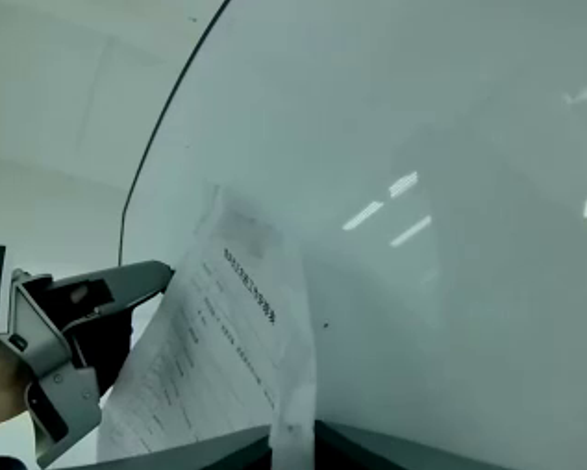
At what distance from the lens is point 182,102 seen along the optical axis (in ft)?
1.344

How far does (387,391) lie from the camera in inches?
3.02

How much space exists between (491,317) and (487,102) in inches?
2.58

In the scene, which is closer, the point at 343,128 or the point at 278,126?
the point at 343,128

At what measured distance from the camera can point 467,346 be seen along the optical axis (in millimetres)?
63

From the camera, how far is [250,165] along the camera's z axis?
7.13 inches

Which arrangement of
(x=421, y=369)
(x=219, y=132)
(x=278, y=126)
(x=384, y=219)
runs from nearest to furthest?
(x=421, y=369)
(x=384, y=219)
(x=278, y=126)
(x=219, y=132)

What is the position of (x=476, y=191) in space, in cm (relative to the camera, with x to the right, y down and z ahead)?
(5.2, -1.4, 7.3)

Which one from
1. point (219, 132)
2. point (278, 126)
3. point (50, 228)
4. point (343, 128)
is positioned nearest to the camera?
point (343, 128)

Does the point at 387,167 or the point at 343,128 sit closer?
the point at 387,167

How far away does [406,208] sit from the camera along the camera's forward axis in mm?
90

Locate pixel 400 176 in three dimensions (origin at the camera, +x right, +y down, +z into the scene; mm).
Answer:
(37, -21, 94)

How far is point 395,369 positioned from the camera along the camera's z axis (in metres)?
0.077

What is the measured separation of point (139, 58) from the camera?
6.604 feet

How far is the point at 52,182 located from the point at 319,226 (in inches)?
136.07

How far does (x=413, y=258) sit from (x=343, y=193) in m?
0.042

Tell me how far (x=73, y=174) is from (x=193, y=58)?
3053 millimetres

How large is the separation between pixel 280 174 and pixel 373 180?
0.203 feet

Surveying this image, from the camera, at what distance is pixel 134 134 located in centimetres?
251.8

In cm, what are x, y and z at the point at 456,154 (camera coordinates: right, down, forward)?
(5.0, -2.7, 8.0)

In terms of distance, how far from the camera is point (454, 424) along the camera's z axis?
0.059 m

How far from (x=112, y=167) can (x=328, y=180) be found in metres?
3.291
